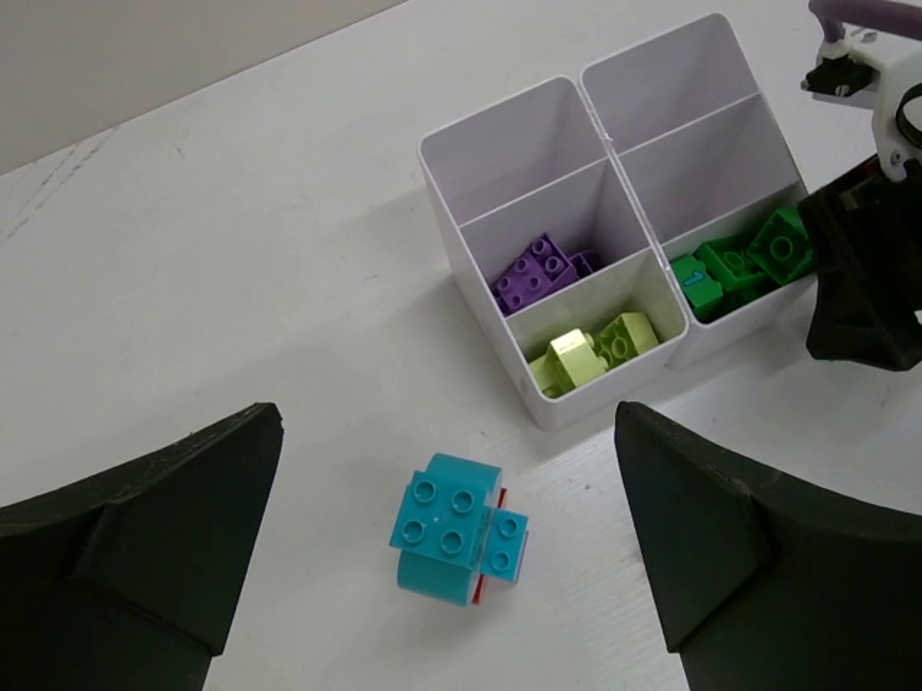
Where is the purple brick located at (542, 269) left-right relative to the gripper fingers, and how far? In millimeters, please. Reply in plain English.

It's 53 millimeters to the right.

lateral delta fingertips to the green brick located at (780, 251)
In millimeters, please. Reply in plain English.

Approximately 187 millimeters to the right.

How far ahead of the fingertips is the green brick located at (780, 251), measured along the gripper's pointing direction? In millimeters, please. Reply in plain English.

Close to 165 millimeters.

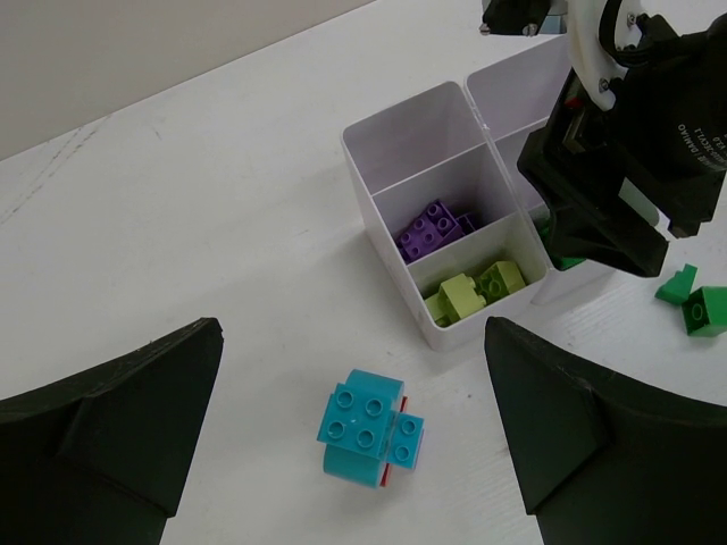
Where is the green brick located at (705, 309) left-right relative to the gripper fingers, and how far? In millimeters, please. Reply in plain English.

It's 265 millimeters to the right.

How far ahead of the fingertips is the green brick located at (705, 309), measured along the gripper's pointing direction? In millimeters, please. Reply in plain English.

Close to 111 millimeters.

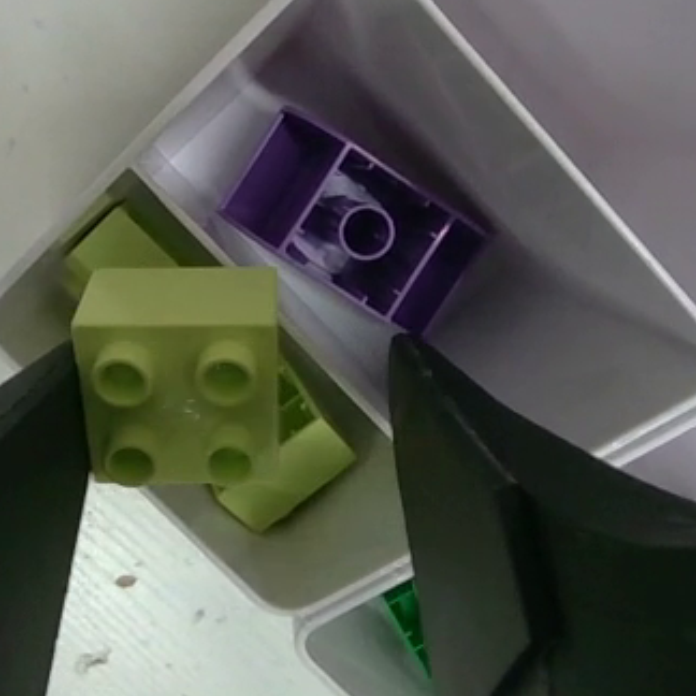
Where is the green lego located at (175, 346) left-right relative to the gripper fingers, and how far? In millimeters, please. Reply in plain English.

It's 10 millimeters to the left.

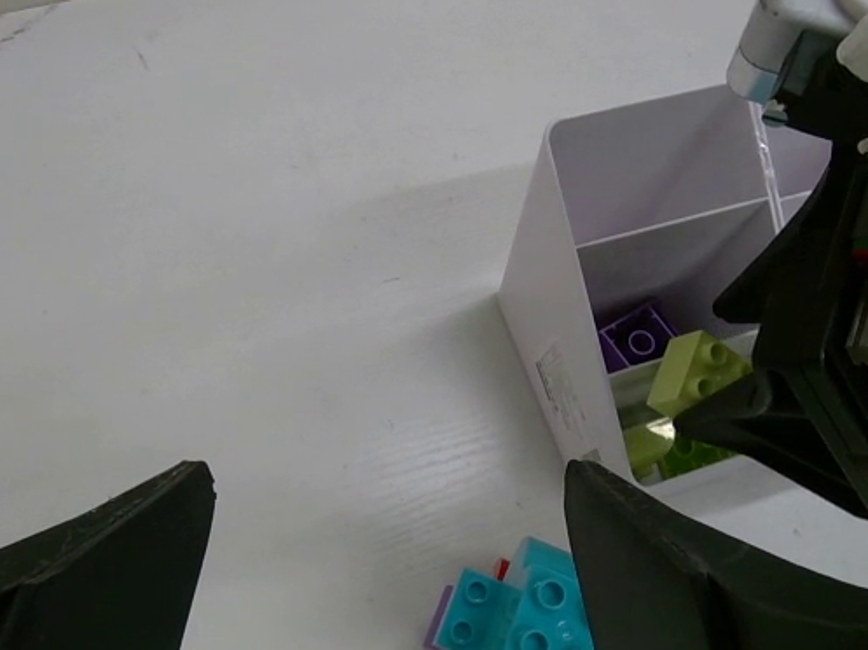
Where is the green lego located at (697, 364) left-right relative to the gripper fingers, and how far? In millimeters, please. Reply in plain English.

It's 118 millimeters to the right.

